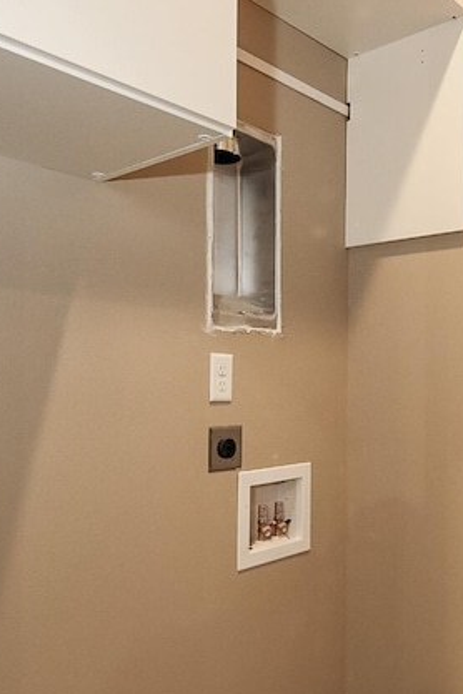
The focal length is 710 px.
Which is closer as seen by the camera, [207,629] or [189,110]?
[189,110]

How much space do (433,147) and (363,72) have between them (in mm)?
396

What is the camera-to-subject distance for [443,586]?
206 centimetres

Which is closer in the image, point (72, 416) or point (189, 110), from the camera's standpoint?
point (189, 110)

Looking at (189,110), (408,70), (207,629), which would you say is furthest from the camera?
(408,70)

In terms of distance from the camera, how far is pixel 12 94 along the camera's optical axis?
1218 millimetres

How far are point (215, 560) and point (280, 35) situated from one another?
60.2 inches

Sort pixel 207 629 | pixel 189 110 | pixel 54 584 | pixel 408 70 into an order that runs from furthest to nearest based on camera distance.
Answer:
pixel 408 70, pixel 207 629, pixel 54 584, pixel 189 110

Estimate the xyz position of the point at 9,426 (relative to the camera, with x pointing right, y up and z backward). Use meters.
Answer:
(-0.45, -0.17, -1.50)

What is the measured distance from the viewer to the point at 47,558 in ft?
5.09

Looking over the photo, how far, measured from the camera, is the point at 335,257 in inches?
91.3

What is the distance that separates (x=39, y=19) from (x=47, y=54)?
46 millimetres

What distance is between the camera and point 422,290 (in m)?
2.15

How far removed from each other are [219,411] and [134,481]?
323mm

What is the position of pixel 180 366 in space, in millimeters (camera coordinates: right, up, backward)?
(-122, -56, -1834)

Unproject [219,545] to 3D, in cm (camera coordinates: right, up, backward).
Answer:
(-3, -54, -191)

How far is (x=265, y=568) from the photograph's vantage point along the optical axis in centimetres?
205

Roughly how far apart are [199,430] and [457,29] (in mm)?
1383

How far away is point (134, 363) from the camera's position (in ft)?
5.68

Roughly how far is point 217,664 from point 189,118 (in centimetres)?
140

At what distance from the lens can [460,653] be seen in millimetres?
2014

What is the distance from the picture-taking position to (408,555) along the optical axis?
2.16m

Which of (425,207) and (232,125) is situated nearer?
(232,125)
